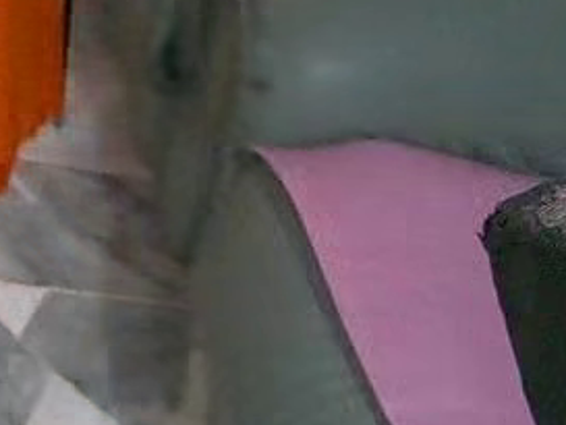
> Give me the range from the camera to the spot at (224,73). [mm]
970
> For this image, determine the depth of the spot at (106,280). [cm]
119.6
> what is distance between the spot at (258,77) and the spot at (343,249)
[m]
0.192
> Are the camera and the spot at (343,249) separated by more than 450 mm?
Yes.
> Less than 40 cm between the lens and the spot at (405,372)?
No.
